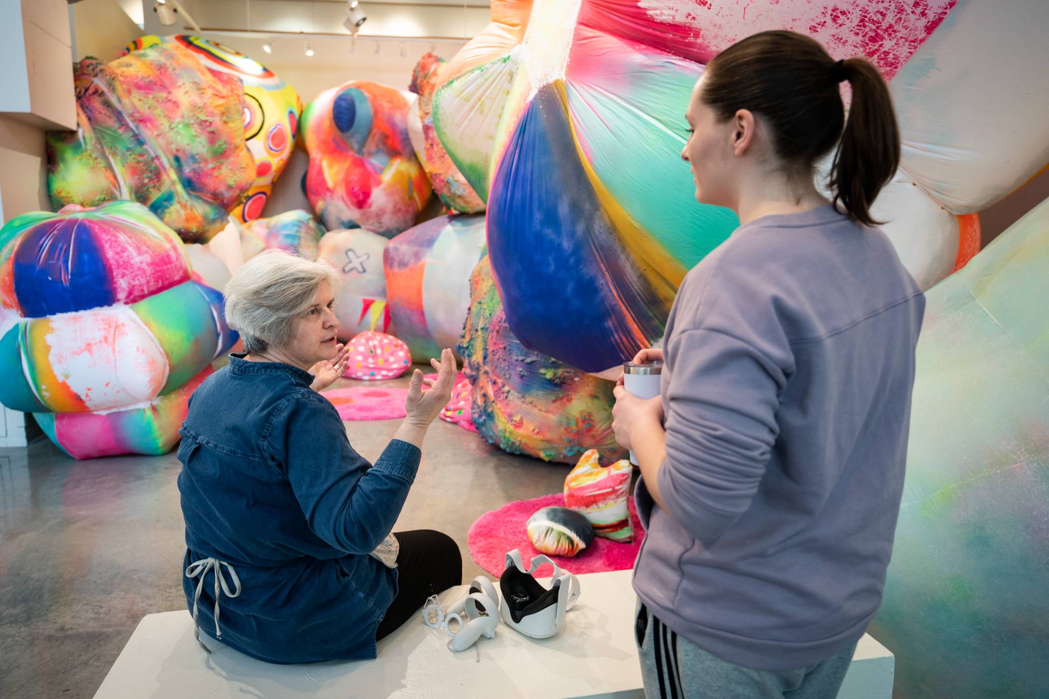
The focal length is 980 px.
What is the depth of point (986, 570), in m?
2.258
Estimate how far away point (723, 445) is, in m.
1.338
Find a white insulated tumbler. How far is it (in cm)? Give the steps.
Position in the image: (642, 383)
Edge pixels: (632, 463), (644, 362)
Size in the image = √((644 − 632)² + (463 − 362)²) = 102 px
Actual size ≈ 18.0 cm
Depth = focal length × actual size / size in the image = 980 × 18.0 / 102 = 172.9 cm
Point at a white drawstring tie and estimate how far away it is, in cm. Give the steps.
Position in the image: (218, 581)
Edge pixels: (204, 652), (214, 558)
Size in the image = √((214 − 204)² + (652 − 558)²) = 95 px
Actual size ≈ 20.3 cm
Depth = focal length × actual size / size in the image = 980 × 20.3 / 95 = 209.4 cm
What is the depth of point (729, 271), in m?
1.386
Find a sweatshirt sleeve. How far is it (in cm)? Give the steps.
Position in the image: (716, 429)
Edge pixels: (704, 542), (725, 333)
Size in the image = √((725 − 704)² + (542 − 333)²) = 210 px
Actual size ≈ 29.2 cm
Depth = focal length × actual size / size in the image = 980 × 29.2 / 210 = 136.3 cm
